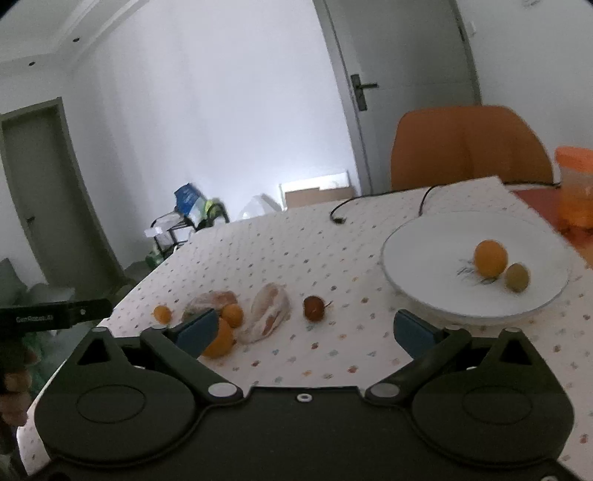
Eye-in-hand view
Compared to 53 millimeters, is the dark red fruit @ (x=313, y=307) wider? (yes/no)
no
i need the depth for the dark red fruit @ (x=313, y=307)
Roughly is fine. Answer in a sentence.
From the lens, the dark red fruit @ (x=313, y=307) is about 259 millimeters away.
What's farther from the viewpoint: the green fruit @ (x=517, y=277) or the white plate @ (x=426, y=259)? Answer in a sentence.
Measured from the camera, the farther of the green fruit @ (x=517, y=277) and the white plate @ (x=426, y=259) is the white plate.
